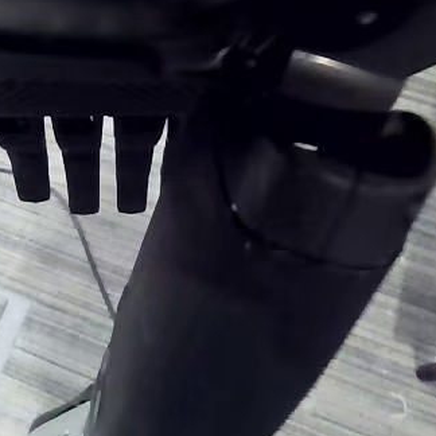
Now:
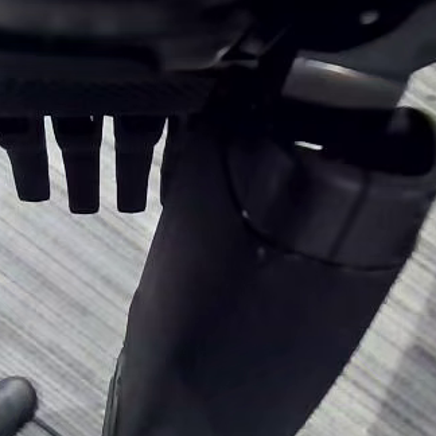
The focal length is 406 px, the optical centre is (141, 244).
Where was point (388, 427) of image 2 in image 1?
[427, 250]
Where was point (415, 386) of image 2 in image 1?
out of view
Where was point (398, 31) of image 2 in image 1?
on the gripper
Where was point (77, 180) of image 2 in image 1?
on the gripper
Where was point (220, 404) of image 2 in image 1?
on the gripper
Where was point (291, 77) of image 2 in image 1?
on the gripper
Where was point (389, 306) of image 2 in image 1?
hidden
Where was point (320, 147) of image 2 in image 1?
on the gripper
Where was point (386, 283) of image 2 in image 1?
on the gripper
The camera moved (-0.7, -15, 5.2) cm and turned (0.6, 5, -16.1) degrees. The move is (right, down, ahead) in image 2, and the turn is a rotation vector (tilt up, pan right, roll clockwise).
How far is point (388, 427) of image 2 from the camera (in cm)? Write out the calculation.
Match in image 1: (427, 250)
Lens distortion: small
Corrected for the turn = (427, 250) rotated by (-0.6, -5, 16.1) degrees = (365, 324)
Disparity in y = 324 − 427 = -103 px
Pixels from centre = 324 − 244 = 80 px
Depth = (focal length × move down − pixels from centre × move ahead) / disparity = (406 × (-15) − 80 × 5.2) / (-103) = (-6090 − 416) / (-103) = -6506 / (-103) = 63.2 cm
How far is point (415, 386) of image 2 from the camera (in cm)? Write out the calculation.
Match in image 1: out of view, so can't triangulate
Depth by eye ≈ 66.3 cm
